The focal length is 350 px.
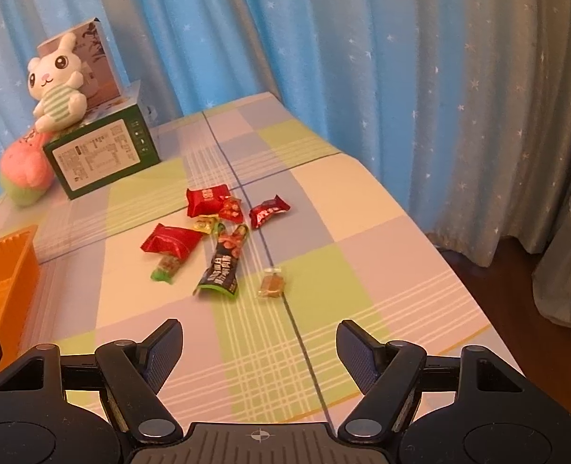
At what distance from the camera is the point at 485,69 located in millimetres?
825

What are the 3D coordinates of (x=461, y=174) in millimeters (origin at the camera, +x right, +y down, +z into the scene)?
(602, -198, 1090)

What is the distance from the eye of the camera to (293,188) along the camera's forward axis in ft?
1.634

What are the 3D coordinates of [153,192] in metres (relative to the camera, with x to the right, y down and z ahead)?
(-0.221, -0.068, 0.563)

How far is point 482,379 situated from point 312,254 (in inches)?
12.63

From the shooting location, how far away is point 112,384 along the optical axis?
6.8 centimetres

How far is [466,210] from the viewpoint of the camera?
45.99 inches

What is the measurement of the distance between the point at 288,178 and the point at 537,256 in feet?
4.242

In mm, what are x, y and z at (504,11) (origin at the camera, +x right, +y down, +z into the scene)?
(607, -599, 683)

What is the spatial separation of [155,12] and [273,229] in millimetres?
669

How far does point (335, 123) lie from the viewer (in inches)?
39.00

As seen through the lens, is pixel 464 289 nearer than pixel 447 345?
No

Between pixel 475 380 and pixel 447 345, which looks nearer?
pixel 475 380

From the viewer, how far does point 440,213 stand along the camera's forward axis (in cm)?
123.4

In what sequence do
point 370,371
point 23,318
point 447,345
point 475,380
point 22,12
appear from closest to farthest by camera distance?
1. point 475,380
2. point 370,371
3. point 447,345
4. point 23,318
5. point 22,12

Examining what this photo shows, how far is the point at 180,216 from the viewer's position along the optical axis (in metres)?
0.497

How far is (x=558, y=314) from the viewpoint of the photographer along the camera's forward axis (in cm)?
98.0

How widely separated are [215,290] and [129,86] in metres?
0.604

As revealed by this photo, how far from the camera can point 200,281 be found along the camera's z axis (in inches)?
14.68

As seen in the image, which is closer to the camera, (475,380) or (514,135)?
(475,380)

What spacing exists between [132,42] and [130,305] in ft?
2.170

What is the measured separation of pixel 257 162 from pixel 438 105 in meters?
0.684

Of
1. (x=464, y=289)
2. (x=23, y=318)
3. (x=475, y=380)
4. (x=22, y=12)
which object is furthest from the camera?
(x=22, y=12)
